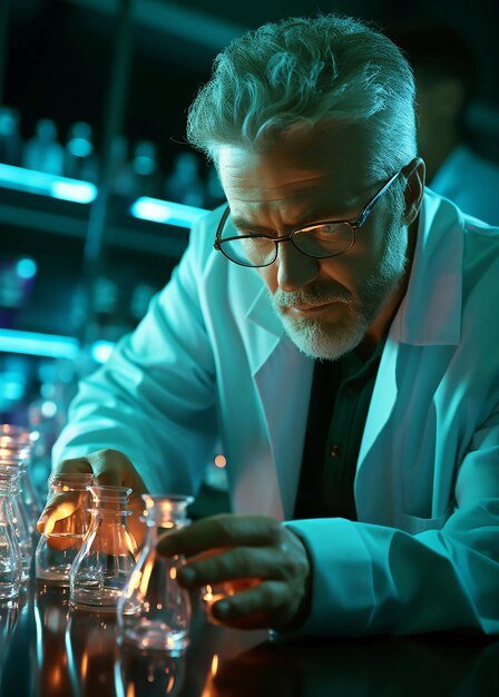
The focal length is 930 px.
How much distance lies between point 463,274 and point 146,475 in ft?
2.25

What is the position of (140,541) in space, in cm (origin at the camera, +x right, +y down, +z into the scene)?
(-15, 26, 125)

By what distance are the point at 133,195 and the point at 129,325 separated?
65cm

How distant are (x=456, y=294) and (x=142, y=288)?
10.6 feet

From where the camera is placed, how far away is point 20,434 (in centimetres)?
176

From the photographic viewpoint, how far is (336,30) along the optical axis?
1614 millimetres

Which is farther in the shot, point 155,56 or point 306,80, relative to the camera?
point 155,56

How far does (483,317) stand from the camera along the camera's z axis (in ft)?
5.39

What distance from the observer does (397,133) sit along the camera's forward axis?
5.20ft

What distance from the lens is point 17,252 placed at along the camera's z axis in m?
4.55

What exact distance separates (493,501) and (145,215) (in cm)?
336

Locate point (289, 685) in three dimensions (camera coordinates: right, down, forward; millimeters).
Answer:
(38, 327, 901)

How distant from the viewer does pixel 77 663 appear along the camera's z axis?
0.92 meters

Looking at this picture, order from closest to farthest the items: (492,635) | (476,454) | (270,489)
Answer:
(492,635) < (476,454) < (270,489)

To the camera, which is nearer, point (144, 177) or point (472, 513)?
point (472, 513)

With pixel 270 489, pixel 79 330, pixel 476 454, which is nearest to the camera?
pixel 476 454

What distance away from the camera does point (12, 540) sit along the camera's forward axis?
1.19 m

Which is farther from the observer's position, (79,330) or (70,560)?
(79,330)

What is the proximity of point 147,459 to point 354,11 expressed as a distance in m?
4.05

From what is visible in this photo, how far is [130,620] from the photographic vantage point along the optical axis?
38.4 inches

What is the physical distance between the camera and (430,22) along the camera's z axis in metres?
3.53

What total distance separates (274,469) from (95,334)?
2.65m

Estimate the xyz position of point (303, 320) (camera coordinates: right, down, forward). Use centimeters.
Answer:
(9, -5, 156)
